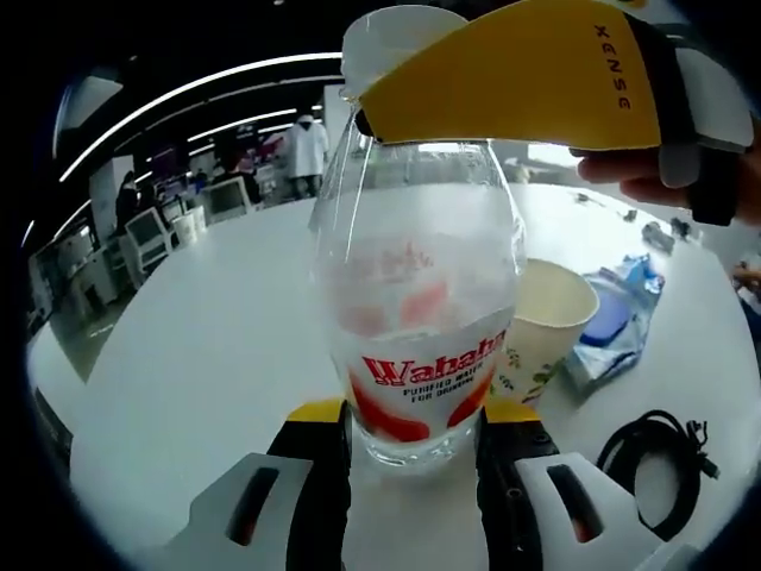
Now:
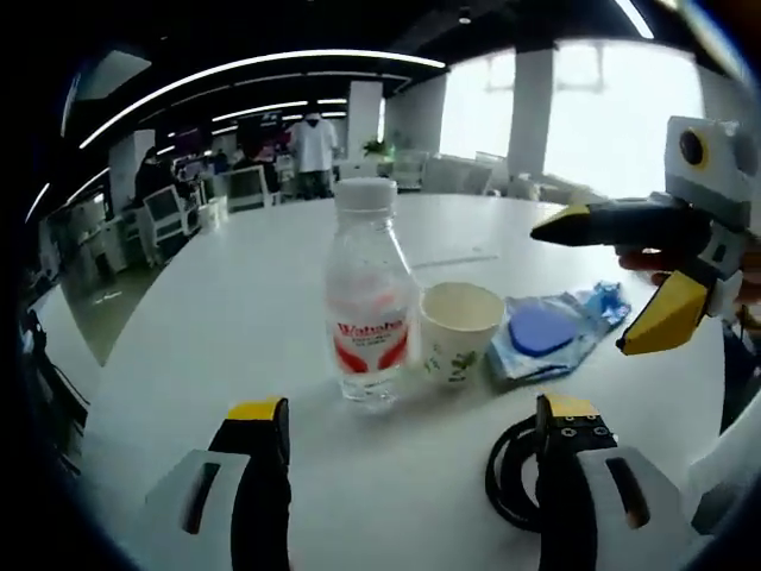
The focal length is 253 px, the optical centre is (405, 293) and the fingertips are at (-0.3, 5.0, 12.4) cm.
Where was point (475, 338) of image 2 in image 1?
[571, 336]
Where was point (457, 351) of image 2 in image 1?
[544, 360]
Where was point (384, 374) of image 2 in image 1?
[454, 431]
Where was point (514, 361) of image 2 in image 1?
[588, 357]
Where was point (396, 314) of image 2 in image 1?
[498, 320]
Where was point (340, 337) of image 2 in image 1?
[376, 388]
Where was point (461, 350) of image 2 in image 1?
[550, 358]
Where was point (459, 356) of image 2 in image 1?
[546, 367]
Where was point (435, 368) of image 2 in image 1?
[506, 388]
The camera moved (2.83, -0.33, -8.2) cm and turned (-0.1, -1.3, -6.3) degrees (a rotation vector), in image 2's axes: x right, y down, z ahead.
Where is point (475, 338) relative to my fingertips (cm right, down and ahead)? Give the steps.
Same point in image 1: (571, 336)
Lens distortion: too large to triangulate
Estimated depth ≈ 17.7 cm
Right of the camera ≈ 5.1 cm
Down from the camera ≈ 3.3 cm
Offset = (right, down, depth) − fingertips = (5.1, 3.3, 17.7) − (-0.3, 5.0, 12.4) = (5.4, -1.7, 5.3) cm
Between the fingers? no
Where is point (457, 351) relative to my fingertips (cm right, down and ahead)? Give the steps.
Same point in image 1: (544, 360)
Lens distortion: too large to triangulate
Estimated depth ≈ 18.6 cm
Right of the camera ≈ 4.0 cm
Down from the camera ≈ 4.4 cm
Offset = (right, down, depth) − fingertips = (4.0, 4.4, 18.6) − (-0.3, 5.0, 12.4) = (4.3, -0.6, 6.2) cm
Between the fingers? no
